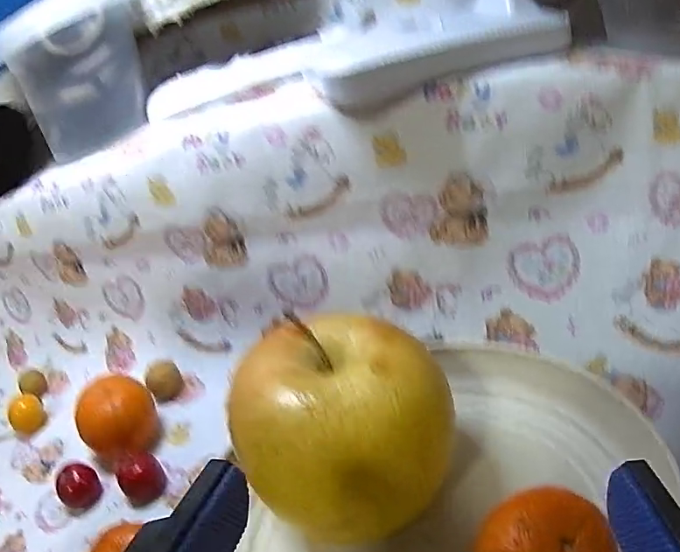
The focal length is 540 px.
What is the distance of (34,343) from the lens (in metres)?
0.391

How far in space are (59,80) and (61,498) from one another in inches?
9.50

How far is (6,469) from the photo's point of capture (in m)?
0.300

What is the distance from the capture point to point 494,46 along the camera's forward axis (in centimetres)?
22.4

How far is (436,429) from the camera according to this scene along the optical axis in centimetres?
17.8

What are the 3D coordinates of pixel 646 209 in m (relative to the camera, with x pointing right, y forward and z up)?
(0.139, 0.217, 0.033)

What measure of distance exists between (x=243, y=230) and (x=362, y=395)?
146 millimetres

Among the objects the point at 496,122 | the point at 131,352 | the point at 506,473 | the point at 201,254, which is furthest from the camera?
the point at 131,352

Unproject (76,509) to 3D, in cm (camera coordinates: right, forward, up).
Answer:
(-15.3, 25.6, -12.5)

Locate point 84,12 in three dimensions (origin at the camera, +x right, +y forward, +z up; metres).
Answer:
(-0.157, 0.266, 0.156)

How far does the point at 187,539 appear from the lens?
0.080 m

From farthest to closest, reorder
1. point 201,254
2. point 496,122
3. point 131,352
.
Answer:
1. point 131,352
2. point 201,254
3. point 496,122

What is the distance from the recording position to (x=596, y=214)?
230 millimetres

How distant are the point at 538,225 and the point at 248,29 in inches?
9.68

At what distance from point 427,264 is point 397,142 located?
64 millimetres

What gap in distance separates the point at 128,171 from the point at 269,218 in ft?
0.300

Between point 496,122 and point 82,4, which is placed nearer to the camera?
point 496,122

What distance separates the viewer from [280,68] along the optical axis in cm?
29.6

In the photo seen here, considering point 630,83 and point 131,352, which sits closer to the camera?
point 630,83

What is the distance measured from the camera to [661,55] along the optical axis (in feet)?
0.676

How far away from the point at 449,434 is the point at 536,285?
0.104 meters

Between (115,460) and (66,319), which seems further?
(66,319)

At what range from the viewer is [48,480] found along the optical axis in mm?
281
